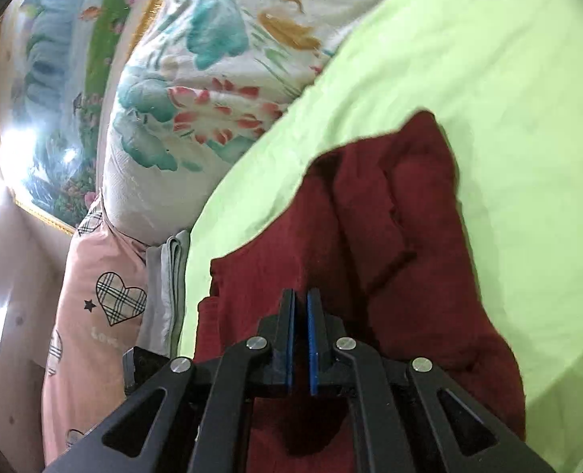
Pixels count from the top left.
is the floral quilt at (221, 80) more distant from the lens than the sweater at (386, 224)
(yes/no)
yes
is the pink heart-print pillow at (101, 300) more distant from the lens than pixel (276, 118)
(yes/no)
yes
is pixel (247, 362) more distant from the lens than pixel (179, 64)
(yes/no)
no
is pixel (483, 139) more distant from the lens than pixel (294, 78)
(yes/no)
no
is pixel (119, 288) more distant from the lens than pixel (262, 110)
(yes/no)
yes
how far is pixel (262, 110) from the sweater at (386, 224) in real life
38.9 cm
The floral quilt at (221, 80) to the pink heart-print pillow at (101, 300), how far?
73.9 cm
